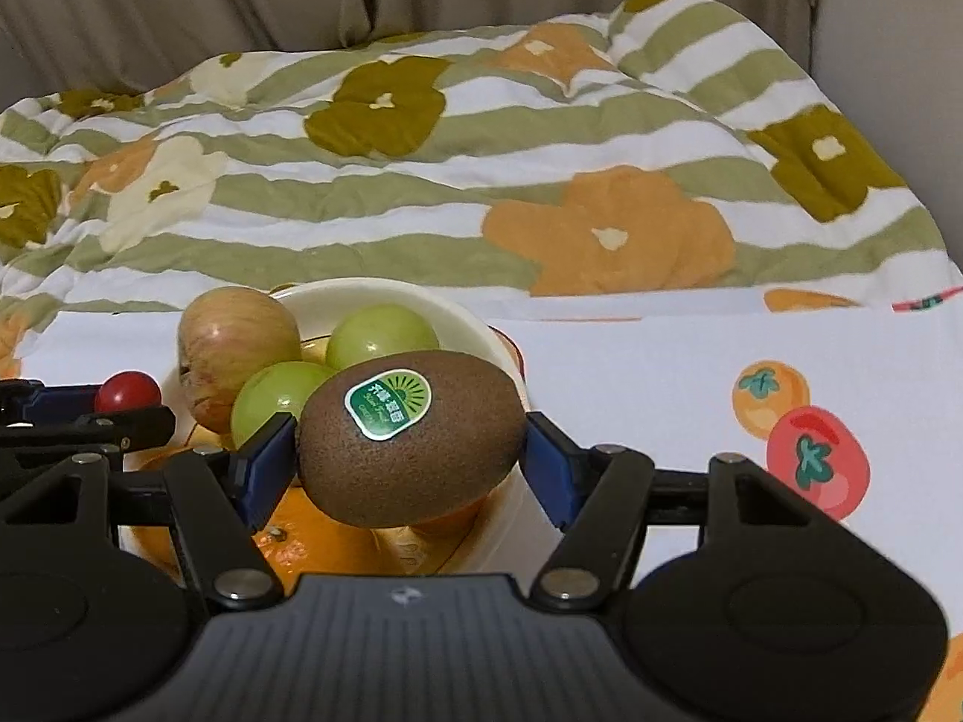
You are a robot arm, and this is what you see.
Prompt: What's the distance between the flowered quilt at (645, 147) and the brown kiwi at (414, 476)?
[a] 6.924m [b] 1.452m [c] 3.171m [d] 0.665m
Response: d

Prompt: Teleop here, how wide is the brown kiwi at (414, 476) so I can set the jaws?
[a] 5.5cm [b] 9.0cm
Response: a

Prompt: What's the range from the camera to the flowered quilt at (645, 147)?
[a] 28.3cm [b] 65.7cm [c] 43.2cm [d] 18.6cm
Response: b

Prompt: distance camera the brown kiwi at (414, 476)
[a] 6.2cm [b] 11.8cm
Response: b

